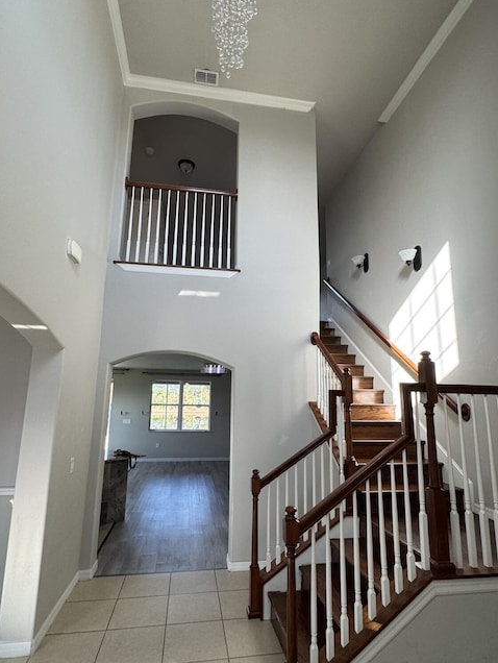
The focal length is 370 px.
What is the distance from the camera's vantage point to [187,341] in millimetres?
4098

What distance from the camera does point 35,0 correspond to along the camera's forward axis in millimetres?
2256

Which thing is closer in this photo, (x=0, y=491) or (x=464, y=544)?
(x=464, y=544)

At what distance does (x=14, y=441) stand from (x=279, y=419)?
2.51 m

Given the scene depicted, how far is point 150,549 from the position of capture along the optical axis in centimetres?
425

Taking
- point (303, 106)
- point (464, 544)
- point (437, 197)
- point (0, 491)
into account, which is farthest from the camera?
point (303, 106)

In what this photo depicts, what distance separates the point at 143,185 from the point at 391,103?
340 centimetres

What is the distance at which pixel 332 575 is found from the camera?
273cm

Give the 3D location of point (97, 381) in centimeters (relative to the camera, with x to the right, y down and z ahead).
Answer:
(-155, 52, 380)

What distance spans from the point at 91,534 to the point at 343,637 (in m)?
2.64

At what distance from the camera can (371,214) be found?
545cm

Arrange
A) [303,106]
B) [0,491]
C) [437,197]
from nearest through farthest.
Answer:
[0,491] → [437,197] → [303,106]

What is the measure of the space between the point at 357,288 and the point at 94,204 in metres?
3.78

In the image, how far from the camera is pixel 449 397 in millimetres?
3237

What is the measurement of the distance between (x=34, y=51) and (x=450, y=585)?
149 inches

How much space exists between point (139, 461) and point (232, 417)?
25.8ft

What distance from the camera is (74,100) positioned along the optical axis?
9.69ft

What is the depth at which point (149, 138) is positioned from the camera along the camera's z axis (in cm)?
598

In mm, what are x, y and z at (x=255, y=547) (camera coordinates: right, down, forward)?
(56, 1793, 3036)

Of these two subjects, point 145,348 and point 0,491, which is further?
point 145,348

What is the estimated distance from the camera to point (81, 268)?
3259 mm

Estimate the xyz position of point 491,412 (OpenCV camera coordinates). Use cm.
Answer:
(190, 64, 292)

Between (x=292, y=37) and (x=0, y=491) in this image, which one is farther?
(x=292, y=37)
